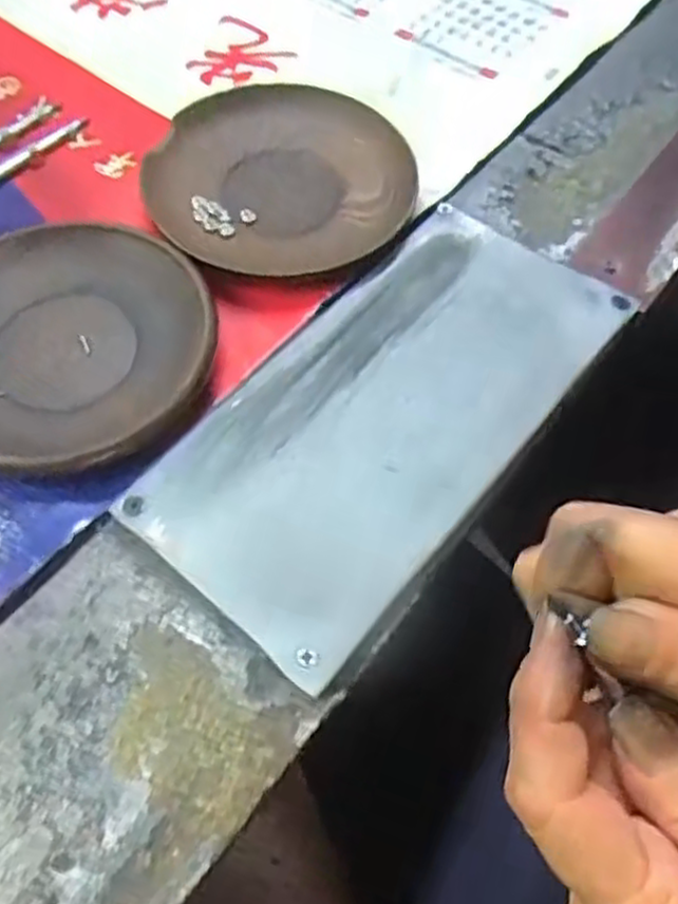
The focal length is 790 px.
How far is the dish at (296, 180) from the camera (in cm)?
35.2
